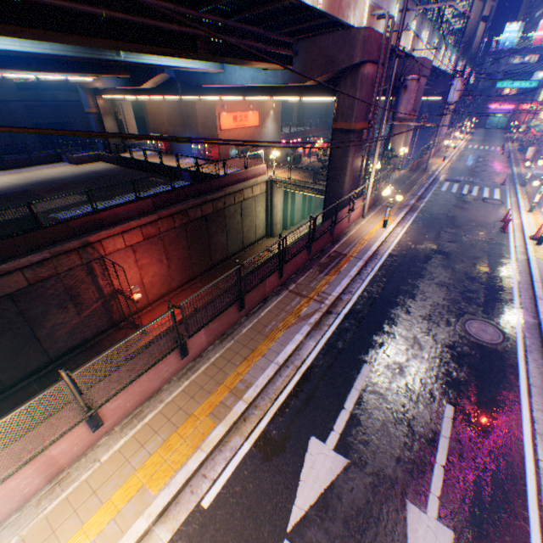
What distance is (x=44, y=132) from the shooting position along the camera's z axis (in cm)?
311

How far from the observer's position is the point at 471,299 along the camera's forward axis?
34.6ft

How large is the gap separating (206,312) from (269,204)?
20128mm

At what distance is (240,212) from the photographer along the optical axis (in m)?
23.9

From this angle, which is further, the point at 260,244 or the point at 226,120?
the point at 226,120

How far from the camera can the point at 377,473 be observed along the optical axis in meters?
5.67

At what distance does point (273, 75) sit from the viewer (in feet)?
54.6

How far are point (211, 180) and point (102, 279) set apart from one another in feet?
33.3

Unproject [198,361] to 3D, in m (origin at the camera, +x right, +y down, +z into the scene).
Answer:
(-2.07, 2.55, 7.74)

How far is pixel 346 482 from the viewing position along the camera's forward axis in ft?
18.1

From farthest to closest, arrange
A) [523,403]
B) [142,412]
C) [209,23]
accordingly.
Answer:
1. [209,23]
2. [523,403]
3. [142,412]

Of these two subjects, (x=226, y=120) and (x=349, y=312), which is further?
(x=226, y=120)

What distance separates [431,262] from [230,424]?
11.5 m

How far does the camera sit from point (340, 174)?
17.6 metres

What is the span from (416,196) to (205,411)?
69.7 feet

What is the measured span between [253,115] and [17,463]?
3543 centimetres

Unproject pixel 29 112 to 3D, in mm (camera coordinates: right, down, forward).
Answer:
(-30948, -20325, 34688)

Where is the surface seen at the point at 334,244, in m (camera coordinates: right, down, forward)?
(3.24, -1.37, 13.93)

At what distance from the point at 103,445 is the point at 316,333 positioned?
622 cm

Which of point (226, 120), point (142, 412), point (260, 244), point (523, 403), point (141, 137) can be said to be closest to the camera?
point (141, 137)

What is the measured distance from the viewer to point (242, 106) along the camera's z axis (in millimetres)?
30844

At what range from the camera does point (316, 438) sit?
624 centimetres

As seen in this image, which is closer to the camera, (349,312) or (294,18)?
(349,312)
